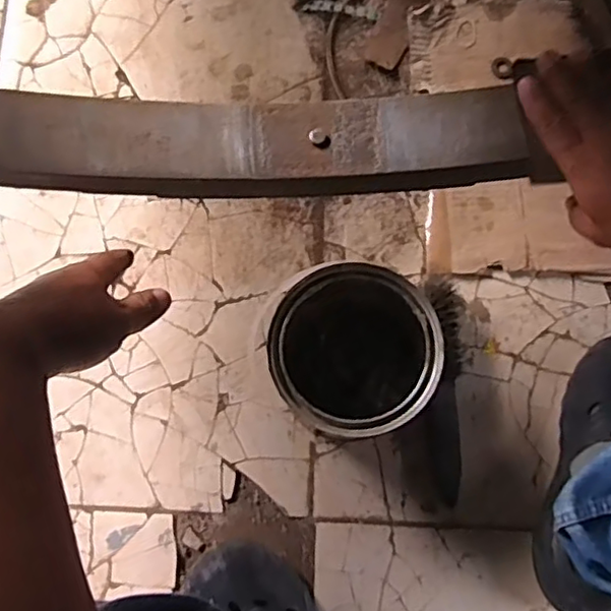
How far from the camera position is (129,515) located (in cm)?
67.4

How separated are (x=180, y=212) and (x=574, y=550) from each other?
53.1 centimetres

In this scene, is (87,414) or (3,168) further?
(87,414)

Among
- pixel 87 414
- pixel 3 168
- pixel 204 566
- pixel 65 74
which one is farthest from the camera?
pixel 65 74

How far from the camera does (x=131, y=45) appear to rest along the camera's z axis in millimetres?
784

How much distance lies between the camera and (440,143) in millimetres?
479

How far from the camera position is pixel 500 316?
2.328 ft

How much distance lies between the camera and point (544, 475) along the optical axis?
0.665 metres

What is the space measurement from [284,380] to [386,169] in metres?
0.197

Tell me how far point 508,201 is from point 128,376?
474 mm

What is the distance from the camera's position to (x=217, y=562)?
0.615m

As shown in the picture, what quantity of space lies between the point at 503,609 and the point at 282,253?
0.437 metres

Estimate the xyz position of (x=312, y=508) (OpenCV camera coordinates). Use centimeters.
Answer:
(0.7, 21.2, 66.6)

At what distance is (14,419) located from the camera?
0.939ft

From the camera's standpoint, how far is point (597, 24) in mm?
760

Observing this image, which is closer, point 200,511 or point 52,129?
point 52,129

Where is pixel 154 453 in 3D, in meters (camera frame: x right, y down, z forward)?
(-0.163, 0.160, 0.689)

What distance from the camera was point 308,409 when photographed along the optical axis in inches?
21.38

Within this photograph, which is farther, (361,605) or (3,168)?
(361,605)

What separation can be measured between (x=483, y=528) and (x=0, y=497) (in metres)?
0.516

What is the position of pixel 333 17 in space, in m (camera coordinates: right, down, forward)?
(0.035, -0.351, 0.777)

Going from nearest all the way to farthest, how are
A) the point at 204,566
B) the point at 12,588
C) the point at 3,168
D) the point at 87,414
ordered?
1. the point at 12,588
2. the point at 3,168
3. the point at 204,566
4. the point at 87,414

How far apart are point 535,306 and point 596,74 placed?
1.008 feet
